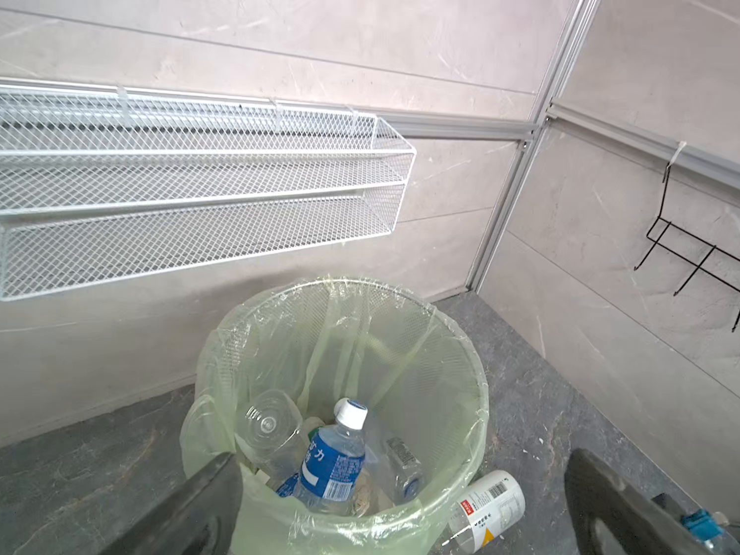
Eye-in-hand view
**I need the distance between the fingertips and the white cap at <350, 410>.**
It measures 30.9cm.

